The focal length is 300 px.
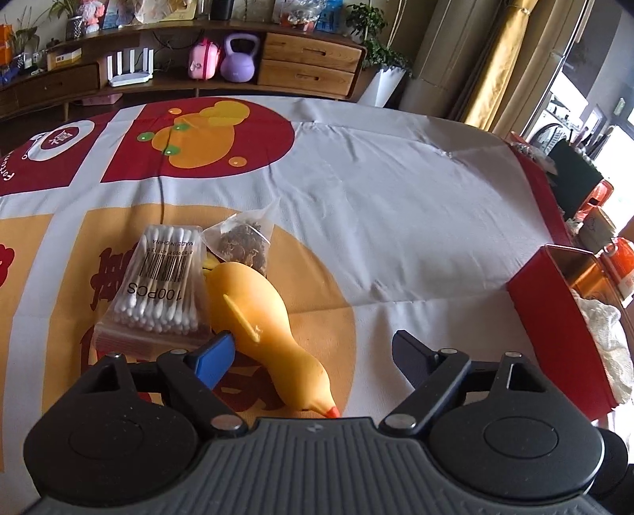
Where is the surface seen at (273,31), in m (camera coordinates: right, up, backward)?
(-0.188, 1.081, -1.059)

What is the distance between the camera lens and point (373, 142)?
37.8cm

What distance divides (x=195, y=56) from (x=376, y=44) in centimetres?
91.9

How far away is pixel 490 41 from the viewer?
1.014m

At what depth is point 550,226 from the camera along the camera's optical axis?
370 mm

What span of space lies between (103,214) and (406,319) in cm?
25.6

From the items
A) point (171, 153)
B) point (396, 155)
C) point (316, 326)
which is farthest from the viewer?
point (396, 155)

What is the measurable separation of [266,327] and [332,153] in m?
0.248

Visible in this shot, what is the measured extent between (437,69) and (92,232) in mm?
1763

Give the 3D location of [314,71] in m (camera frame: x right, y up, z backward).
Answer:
(0.006, 0.958, -1.256)

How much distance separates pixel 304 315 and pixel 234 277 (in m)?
0.056

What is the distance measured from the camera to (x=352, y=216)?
0.873 ft

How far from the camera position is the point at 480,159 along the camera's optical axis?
0.421 m

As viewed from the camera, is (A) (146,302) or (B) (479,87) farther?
(B) (479,87)

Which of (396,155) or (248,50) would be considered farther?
(248,50)

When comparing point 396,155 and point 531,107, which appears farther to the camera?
point 531,107

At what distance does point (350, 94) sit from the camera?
1.408 metres

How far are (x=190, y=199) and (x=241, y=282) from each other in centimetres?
12.1

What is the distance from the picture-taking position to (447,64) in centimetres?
123.8

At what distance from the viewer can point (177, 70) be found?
1235 mm

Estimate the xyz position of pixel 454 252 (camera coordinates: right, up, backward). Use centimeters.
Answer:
(14.0, 1.0, -27.1)

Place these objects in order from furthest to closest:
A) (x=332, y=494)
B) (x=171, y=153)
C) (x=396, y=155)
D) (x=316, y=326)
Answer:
(x=396, y=155) → (x=171, y=153) → (x=316, y=326) → (x=332, y=494)

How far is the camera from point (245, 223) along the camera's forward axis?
20.6 cm
